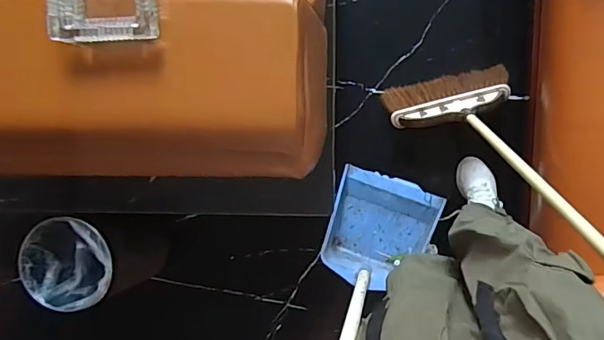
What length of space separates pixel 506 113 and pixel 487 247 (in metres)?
0.675

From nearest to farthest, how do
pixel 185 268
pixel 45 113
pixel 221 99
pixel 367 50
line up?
pixel 221 99
pixel 45 113
pixel 367 50
pixel 185 268

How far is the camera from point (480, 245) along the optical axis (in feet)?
2.473

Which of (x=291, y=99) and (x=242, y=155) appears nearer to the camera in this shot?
(x=291, y=99)

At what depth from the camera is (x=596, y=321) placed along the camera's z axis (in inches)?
15.41

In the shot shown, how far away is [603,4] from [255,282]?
3.570 ft

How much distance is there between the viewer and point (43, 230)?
3.858 ft

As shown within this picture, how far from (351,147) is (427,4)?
1.420 ft

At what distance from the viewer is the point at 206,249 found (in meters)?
1.397

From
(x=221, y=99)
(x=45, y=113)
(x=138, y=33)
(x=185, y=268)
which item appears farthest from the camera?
(x=185, y=268)

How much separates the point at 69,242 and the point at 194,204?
1.037ft

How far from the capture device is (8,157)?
1.137 metres

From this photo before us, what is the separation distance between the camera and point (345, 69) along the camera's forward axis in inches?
50.41

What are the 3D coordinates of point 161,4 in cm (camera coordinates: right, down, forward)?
(-24.2, -29.5, 90.2)

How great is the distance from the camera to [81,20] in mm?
904

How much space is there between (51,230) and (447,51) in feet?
3.459

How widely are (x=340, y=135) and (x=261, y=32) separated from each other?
458 mm

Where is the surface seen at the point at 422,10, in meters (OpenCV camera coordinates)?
(0.325, -0.425, 1.227)

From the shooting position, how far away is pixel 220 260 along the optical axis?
1389mm

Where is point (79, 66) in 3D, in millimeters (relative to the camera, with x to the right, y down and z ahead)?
(-394, -187, 946)

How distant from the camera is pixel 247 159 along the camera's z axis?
3.581 ft

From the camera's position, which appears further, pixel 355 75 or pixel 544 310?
pixel 355 75

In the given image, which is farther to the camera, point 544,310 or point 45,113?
point 45,113
